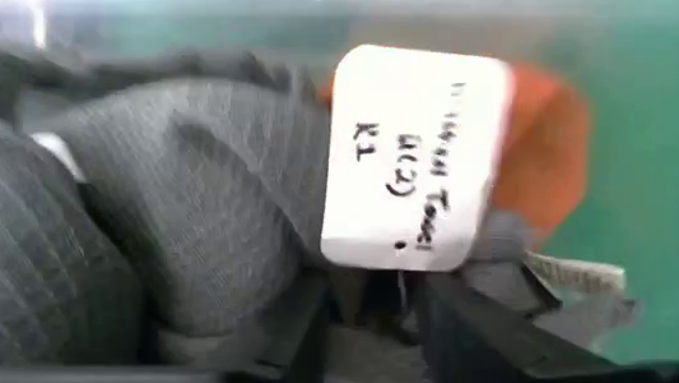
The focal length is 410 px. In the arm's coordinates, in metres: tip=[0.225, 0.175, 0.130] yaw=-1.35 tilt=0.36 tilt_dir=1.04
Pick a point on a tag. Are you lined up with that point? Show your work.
Tag: pixel (418, 160)
Going straight down, the gripper lands at: (370, 286)
Error right in the picture ≈ 0.013 m
Error up in the picture ≈ 0.033 m
Picture right, in the arm's axes = (cos(yaw), sin(yaw)) = (cos(-1.35), sin(-1.35)) = (0.219, -0.976)
Picture up, in the arm's axes = (-sin(yaw), cos(yaw)) = (0.976, 0.219)
Move = error right × picture right + error up × picture up = 0.013 × (0.219, -0.976) + 0.033 × (0.976, 0.219) = (0.035, -0.005) m
New position = tip + move = (0.225, 0.175) + (0.035, -0.005) = (0.260, 0.170) m
Length of the move = √(0.035² + (-0.005)²) = 0.035 m
Lined up (within 0.02 m)? 0.035 ≥ 0.02, so no
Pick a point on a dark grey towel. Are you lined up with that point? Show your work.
Dark grey towel: pixel (214, 198)
Going straight down, the gripper lands at: (370, 286)
Error right in the picture ≈ -0.032 m
Error up in the picture ≈ 0.025 m
Picture right, in the arm's axes = (cos(yaw), sin(yaw)) = (cos(-1.35), sin(-1.35)) = (0.219, -0.976)
Picture up, in the arm's axes = (-sin(yaw), cos(yaw)) = (0.976, 0.219)
Move = error right × picture right + error up × picture up = -0.032 × (0.219, -0.976) + 0.025 × (0.976, 0.219) = (0.017, 0.037) m
New position = tip + move = (0.225, 0.175) + (0.017, 0.037) = (0.242, 0.212) m
Length of the move = √(0.017² + 0.037²) = 0.041 m
Lined up (within 0.02 m)? 0.041 ≥ 0.02, so no
